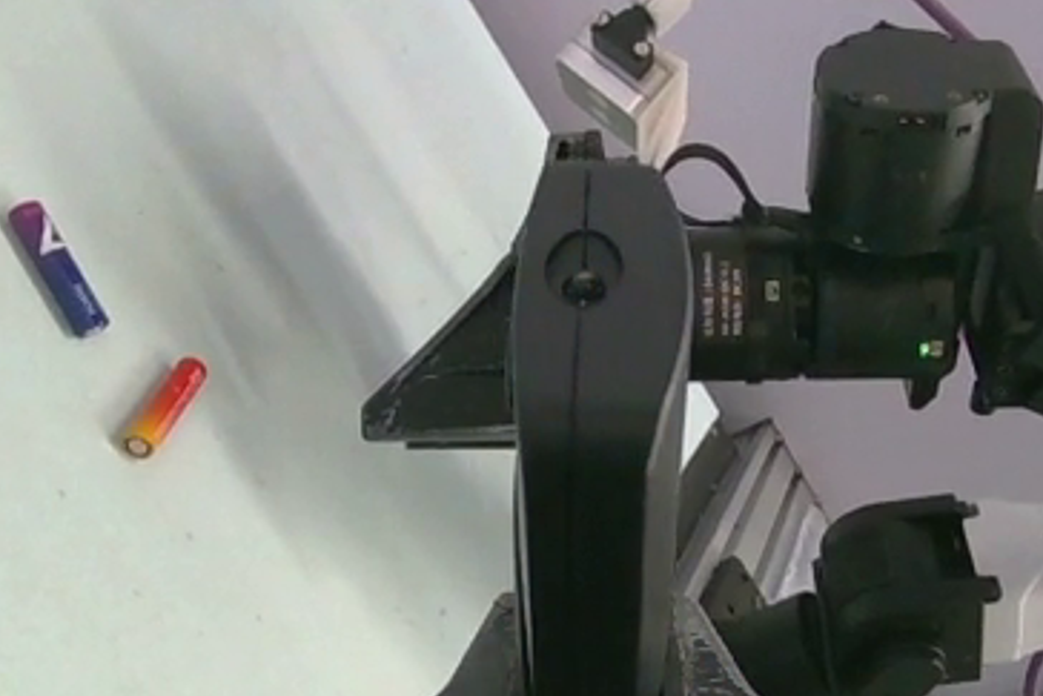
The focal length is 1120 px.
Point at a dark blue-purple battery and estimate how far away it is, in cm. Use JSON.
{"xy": [30, 221], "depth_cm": 33.7}
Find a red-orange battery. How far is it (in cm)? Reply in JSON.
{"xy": [153, 428], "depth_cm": 34.1}
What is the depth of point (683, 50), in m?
0.772
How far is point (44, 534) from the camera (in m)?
0.304
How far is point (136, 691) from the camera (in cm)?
30.7
